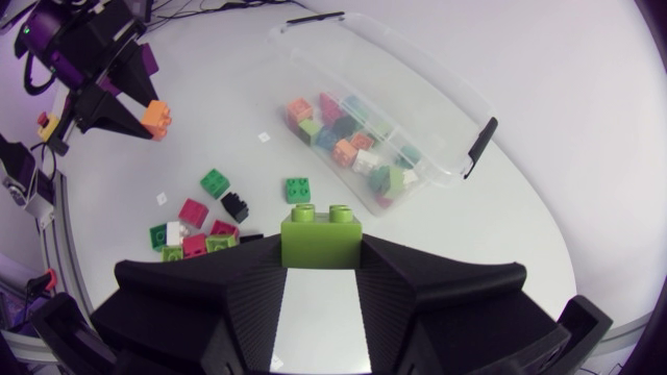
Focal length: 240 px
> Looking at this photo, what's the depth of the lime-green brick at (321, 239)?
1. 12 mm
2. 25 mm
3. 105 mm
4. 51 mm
3. 105 mm
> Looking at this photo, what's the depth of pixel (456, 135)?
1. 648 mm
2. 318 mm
2. 318 mm
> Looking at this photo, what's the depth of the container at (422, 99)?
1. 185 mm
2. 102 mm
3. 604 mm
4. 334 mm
4. 334 mm
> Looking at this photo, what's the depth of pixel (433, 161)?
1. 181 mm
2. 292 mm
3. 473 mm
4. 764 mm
1. 181 mm
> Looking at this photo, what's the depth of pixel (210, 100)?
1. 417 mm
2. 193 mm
1. 417 mm
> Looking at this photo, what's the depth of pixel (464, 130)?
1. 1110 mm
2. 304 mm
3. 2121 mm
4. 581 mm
2. 304 mm
